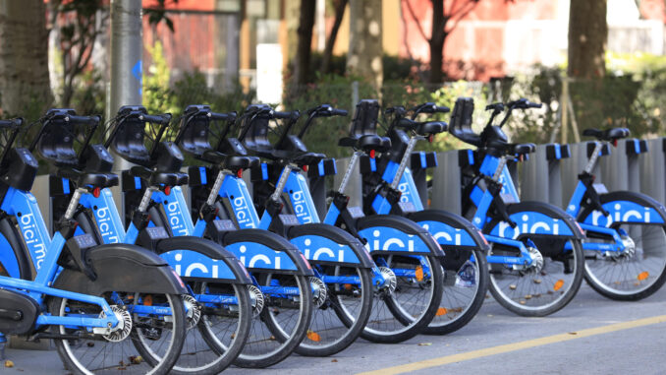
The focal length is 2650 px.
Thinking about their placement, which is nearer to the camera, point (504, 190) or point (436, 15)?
point (504, 190)

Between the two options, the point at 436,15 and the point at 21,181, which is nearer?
the point at 21,181

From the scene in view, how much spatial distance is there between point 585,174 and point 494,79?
45.5 ft

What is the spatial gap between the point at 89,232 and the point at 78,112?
10.7m

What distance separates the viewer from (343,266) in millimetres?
14680

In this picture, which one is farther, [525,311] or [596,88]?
[596,88]

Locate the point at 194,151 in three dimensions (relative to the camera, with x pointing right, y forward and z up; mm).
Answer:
(-777, 14930, 204)

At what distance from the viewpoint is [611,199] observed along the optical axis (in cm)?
1887

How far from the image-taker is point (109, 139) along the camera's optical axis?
44.7 feet

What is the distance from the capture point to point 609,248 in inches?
719

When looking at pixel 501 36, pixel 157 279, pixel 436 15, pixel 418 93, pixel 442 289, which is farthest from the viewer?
pixel 501 36

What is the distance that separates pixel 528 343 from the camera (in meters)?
15.5

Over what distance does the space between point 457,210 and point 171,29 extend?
7.67m

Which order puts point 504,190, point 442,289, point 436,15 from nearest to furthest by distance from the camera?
point 442,289, point 504,190, point 436,15

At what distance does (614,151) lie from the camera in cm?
2223

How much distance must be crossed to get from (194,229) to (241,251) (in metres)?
0.43

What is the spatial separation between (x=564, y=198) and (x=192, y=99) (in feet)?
11.3

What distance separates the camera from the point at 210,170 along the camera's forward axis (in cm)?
1494

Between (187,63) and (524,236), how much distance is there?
45.5 m

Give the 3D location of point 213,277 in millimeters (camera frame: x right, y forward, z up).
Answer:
(-589, 13086, -441)

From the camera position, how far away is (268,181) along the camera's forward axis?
51.0ft

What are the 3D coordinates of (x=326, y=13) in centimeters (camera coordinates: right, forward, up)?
(-17, 6881, 451)

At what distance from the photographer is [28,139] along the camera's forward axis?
21.7 meters
